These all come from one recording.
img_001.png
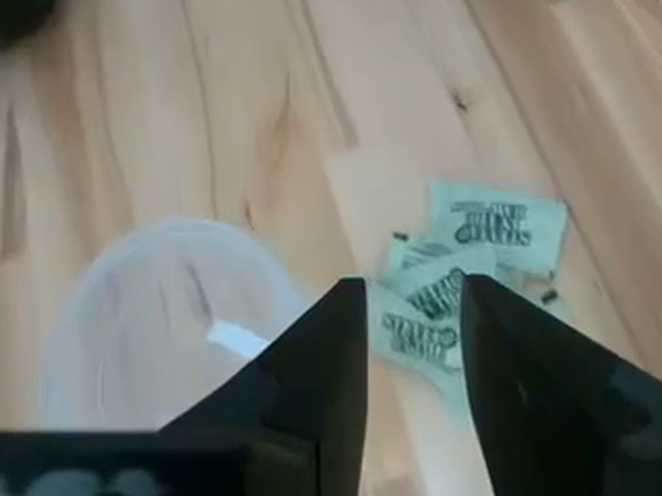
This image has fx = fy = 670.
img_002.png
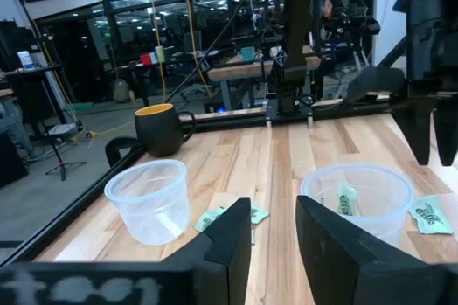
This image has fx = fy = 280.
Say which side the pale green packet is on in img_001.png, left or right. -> right
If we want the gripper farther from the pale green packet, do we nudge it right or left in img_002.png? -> left
